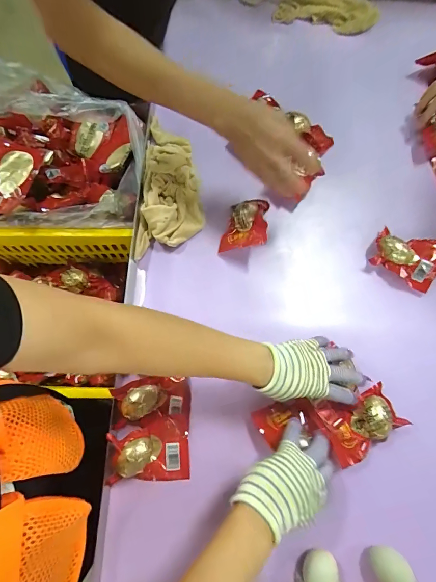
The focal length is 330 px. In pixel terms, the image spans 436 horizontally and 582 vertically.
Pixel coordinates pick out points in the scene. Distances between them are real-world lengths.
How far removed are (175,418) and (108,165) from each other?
48.9 centimetres

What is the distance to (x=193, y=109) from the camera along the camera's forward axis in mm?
477

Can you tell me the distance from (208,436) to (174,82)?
51.2 centimetres

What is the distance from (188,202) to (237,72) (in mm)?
503

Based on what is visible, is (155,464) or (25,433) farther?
(155,464)

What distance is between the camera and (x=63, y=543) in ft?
1.25

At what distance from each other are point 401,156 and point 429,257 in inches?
9.50

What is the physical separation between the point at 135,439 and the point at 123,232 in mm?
360

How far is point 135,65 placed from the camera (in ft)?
1.43

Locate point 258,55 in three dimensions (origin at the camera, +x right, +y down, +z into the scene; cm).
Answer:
(10.2, -59.5, 83.4)

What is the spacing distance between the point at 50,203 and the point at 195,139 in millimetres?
358

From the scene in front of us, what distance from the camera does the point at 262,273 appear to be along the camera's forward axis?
59.3cm

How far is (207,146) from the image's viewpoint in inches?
31.28

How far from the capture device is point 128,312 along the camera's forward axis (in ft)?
1.04

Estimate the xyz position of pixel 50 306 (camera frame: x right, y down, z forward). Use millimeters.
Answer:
(-133, 12, 262)

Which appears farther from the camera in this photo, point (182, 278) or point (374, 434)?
point (182, 278)

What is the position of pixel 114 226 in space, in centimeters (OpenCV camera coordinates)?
(-19.6, -12.3, 62.6)

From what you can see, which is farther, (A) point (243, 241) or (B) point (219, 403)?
(A) point (243, 241)

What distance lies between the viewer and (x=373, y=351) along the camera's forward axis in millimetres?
599

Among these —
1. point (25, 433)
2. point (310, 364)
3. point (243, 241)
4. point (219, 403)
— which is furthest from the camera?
point (243, 241)

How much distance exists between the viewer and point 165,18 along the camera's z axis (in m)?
0.61

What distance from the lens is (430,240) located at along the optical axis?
1.868ft

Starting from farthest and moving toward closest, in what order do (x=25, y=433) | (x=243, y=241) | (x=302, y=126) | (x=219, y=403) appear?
(x=302, y=126), (x=243, y=241), (x=219, y=403), (x=25, y=433)
